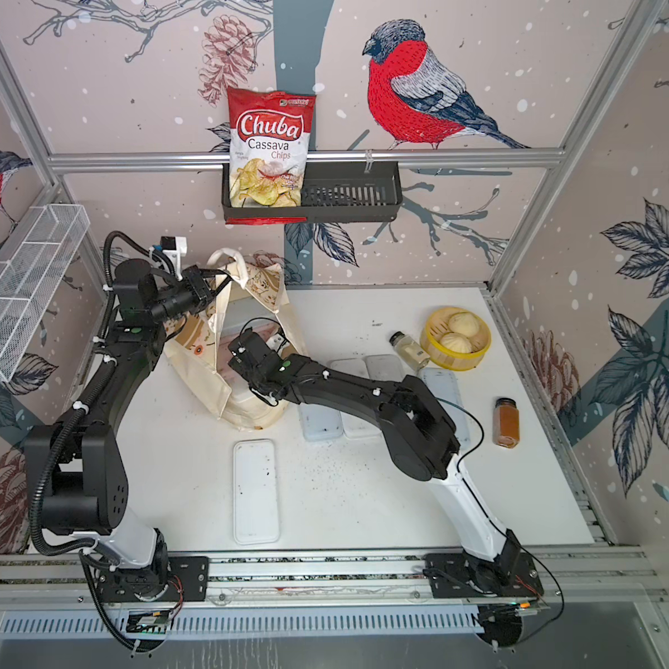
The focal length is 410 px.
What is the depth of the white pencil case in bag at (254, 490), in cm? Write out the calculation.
Actual span: about 8.9 cm
Opposite edges: (233, 491), (276, 490)
Span in pixels = sqrt((276 - 233)^2 + (491 - 490)^2) = 43 px
Distance = focal length * actual span / span in pixels = 410 * 8.9 / 43 = 84.9 cm
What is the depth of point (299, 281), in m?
1.269
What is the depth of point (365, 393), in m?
0.604
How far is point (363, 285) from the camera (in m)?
1.273
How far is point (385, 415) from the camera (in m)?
0.559
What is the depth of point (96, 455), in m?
0.447
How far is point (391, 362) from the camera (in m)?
1.037
